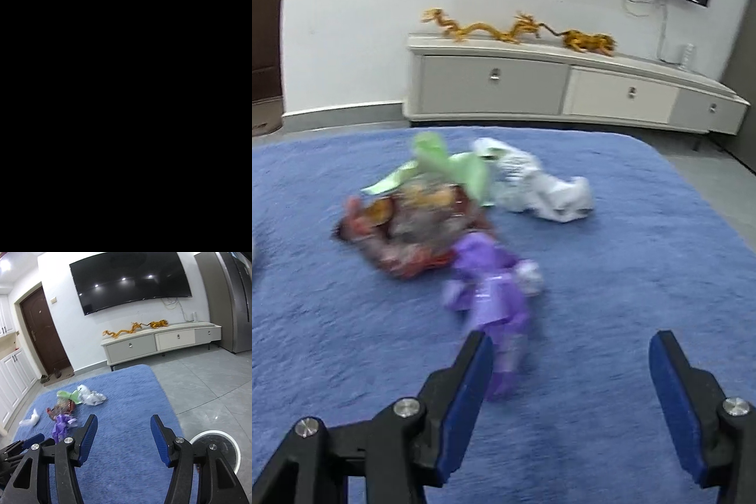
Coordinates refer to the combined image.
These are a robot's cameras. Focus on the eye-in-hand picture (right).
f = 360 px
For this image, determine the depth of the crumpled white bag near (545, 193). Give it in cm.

27.6 cm.

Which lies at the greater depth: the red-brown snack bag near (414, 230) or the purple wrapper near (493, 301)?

The red-brown snack bag.

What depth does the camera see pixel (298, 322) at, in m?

0.207 m.

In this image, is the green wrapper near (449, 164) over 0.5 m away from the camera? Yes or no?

No.

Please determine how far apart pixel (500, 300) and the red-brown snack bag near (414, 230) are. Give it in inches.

3.3 in.

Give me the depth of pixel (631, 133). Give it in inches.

69.1 in.

